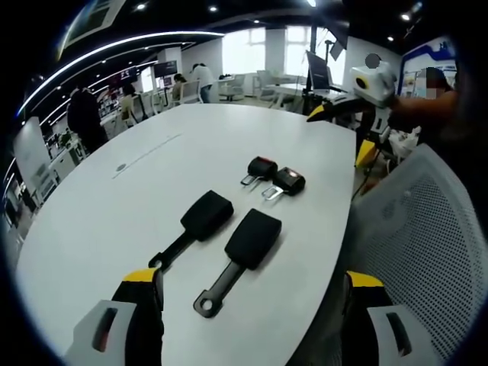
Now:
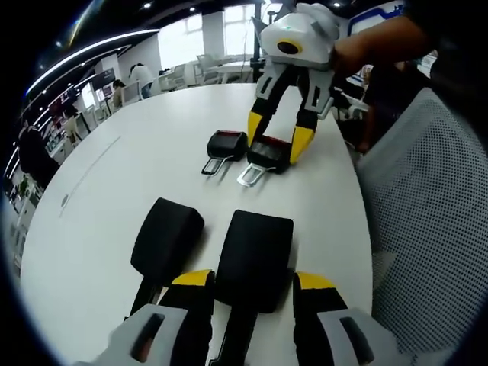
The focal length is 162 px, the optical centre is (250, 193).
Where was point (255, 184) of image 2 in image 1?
[272, 199]
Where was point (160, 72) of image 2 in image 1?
[221, 77]
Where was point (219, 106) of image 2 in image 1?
[266, 132]
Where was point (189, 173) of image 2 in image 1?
[232, 179]
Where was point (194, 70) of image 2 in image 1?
[253, 82]
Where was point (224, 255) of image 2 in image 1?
[239, 229]
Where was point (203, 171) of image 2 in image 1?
[241, 182]
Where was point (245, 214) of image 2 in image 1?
[256, 212]
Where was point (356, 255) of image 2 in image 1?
[324, 261]
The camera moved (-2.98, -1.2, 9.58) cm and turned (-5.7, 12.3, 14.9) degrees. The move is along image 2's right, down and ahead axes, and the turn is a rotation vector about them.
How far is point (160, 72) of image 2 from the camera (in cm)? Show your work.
In image 1: (221, 77)
Lens distortion: too large to triangulate
Estimated depth ≈ 301.4 cm
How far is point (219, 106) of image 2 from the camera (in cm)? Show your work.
In image 1: (266, 132)
Lens distortion: too large to triangulate
Estimated depth ≈ 37.2 cm
